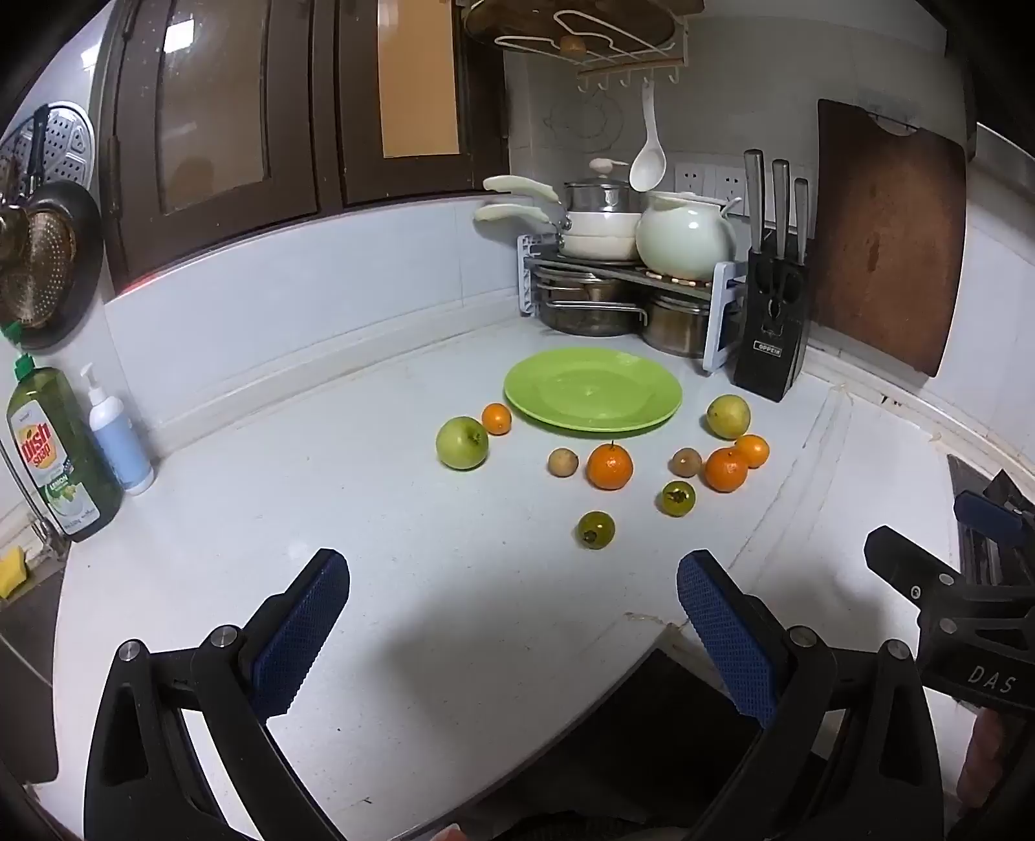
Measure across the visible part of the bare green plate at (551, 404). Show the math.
Physical size ~ 22.1 cm
Edges: (503, 387), (682, 394)
Size in pixels = sqrt((682 - 503)**2 + (394 - 387)**2) = 179 px
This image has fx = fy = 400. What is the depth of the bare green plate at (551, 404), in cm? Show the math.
Depth = focal length * physical size / size in pixels = 400 * 22.1 / 179 = 49.4 cm
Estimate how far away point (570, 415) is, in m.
0.446
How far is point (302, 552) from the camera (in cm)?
29.7
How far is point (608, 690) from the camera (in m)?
0.202
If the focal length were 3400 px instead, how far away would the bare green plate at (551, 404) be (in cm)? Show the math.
Depth = focal length * physical size / size in pixels = 3400 * 22.1 / 179 = 419.8 cm
